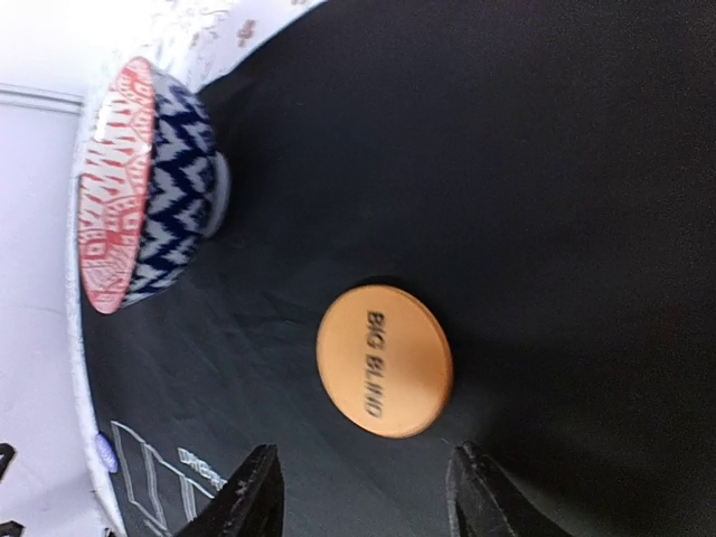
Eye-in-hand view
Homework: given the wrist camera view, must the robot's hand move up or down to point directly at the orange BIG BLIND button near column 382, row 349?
up
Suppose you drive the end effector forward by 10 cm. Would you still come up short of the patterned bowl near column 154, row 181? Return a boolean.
False
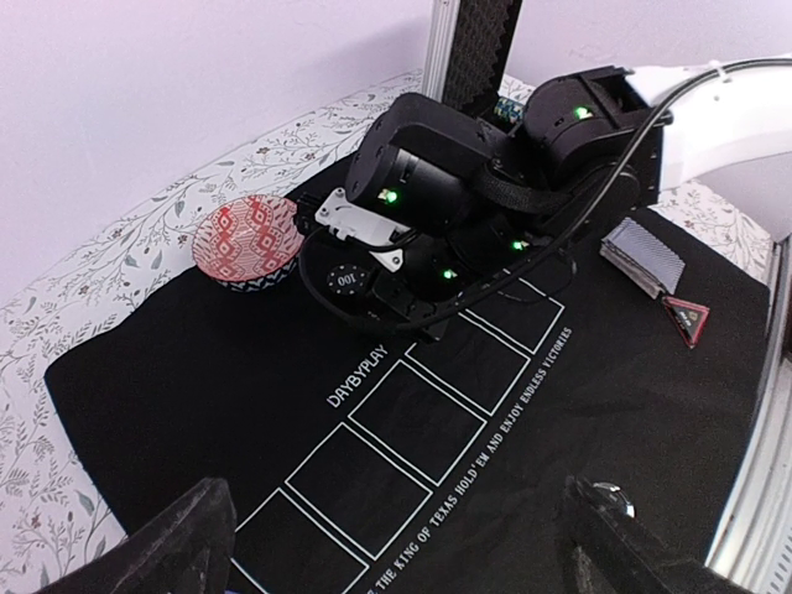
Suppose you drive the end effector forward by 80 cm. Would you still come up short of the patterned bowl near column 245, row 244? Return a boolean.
False
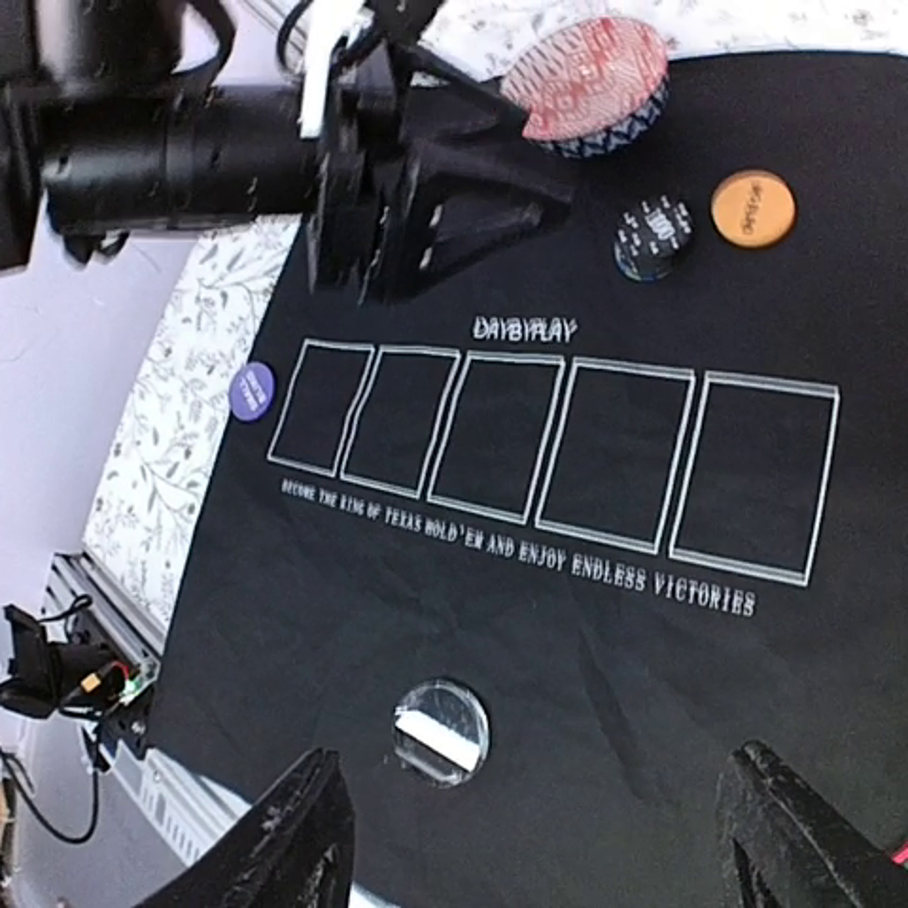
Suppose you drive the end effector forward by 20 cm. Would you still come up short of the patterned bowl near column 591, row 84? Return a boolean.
True
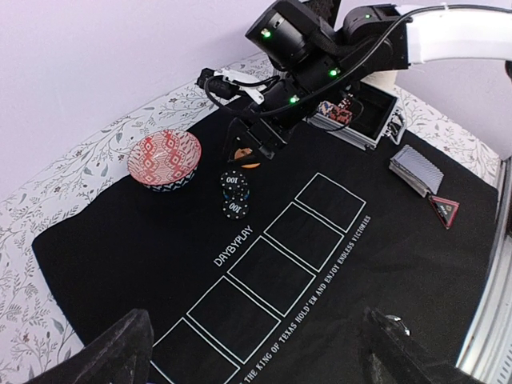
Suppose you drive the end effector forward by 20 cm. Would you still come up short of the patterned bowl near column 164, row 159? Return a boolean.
True
